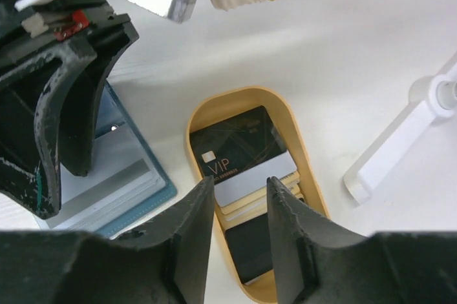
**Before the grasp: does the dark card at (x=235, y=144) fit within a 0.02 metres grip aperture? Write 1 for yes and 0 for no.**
0

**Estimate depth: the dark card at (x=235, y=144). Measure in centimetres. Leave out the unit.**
27

